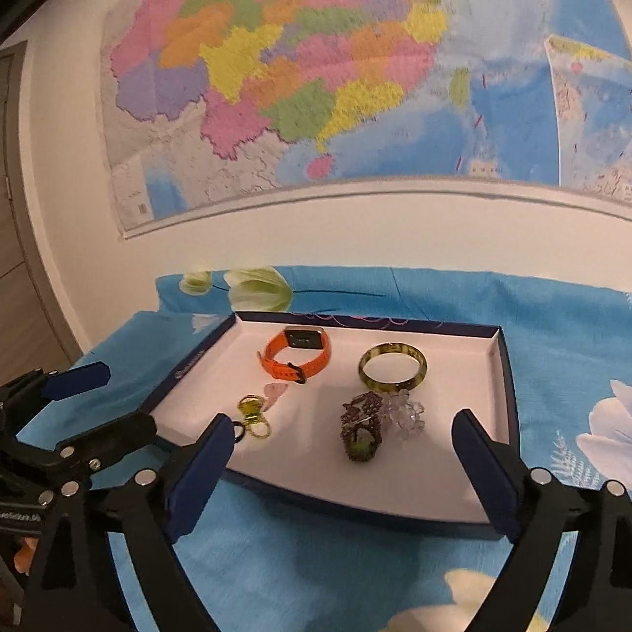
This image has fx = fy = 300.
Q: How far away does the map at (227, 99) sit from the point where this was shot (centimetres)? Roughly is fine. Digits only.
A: 29
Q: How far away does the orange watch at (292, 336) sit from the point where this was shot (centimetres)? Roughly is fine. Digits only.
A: 31
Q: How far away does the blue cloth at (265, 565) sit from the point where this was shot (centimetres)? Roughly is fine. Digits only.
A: 14
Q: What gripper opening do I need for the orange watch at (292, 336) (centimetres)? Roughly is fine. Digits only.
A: 7
